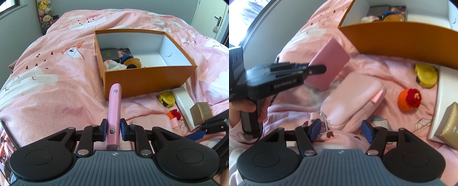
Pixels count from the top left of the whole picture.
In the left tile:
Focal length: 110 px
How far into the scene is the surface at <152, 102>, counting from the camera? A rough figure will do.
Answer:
30 centimetres
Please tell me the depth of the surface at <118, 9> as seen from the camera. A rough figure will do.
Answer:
81 centimetres
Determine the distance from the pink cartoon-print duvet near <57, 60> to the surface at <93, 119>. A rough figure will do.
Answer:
27 centimetres
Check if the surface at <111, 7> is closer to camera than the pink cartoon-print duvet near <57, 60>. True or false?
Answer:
false
